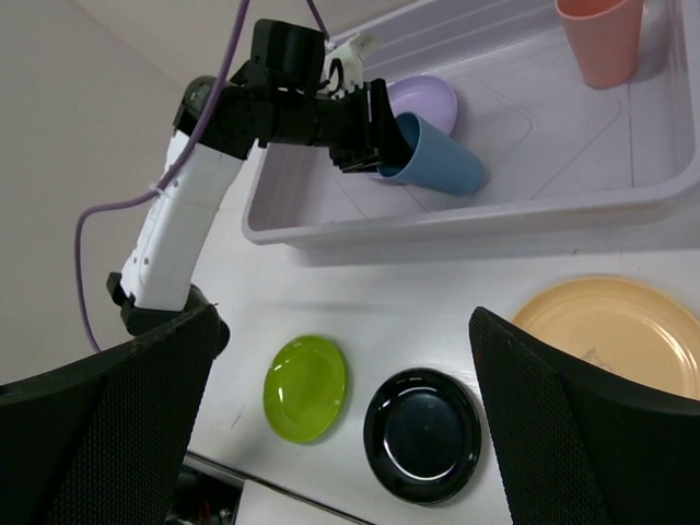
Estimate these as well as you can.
**Which side of the frame should the arm head for if it wants to touch the pale orange-yellow plate @ (616,323): left or right?**
Right.

**When packing items in order from the camera's right side to its left side, would the gripper be packed after the blue cup?**
Yes.

